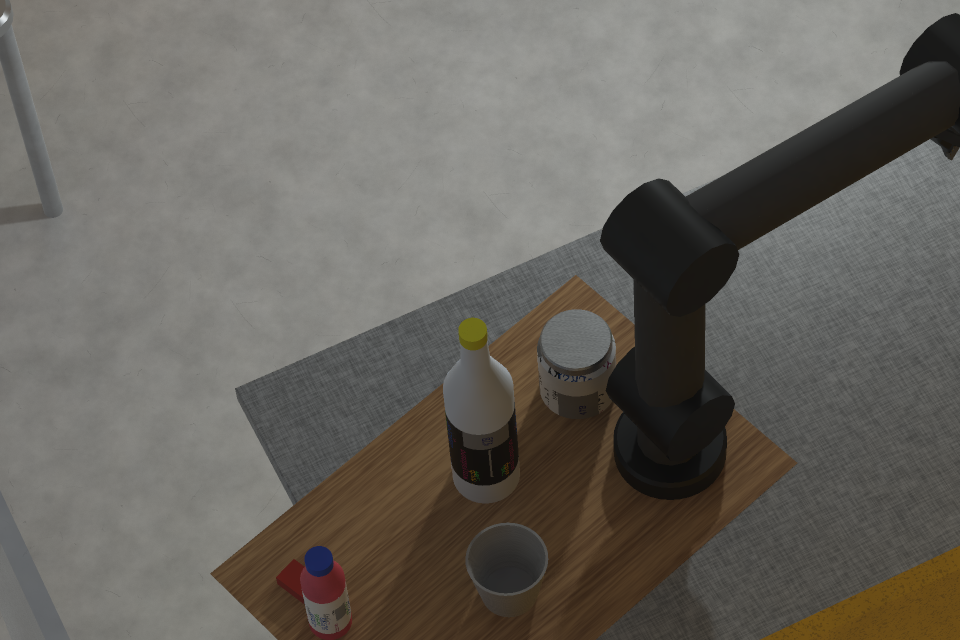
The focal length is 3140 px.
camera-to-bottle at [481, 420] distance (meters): 3.4
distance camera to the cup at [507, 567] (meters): 3.5
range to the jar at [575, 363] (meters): 3.5
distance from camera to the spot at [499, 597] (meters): 3.4
